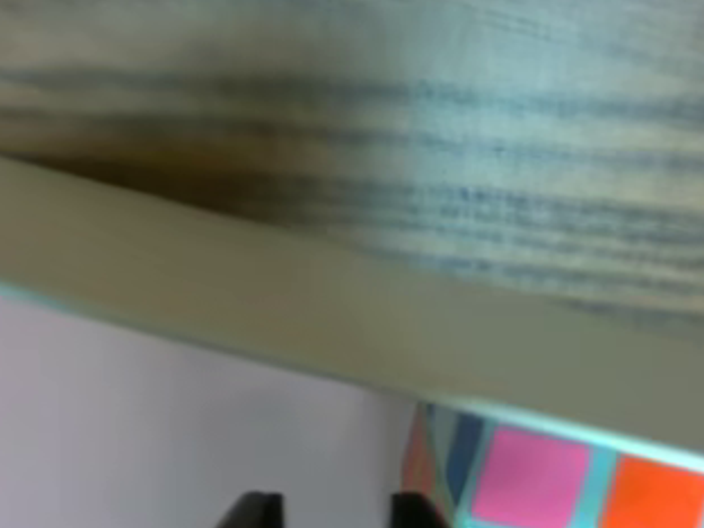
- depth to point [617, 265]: 16.3cm
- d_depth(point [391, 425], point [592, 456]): 5.8cm
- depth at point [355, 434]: 16.6cm
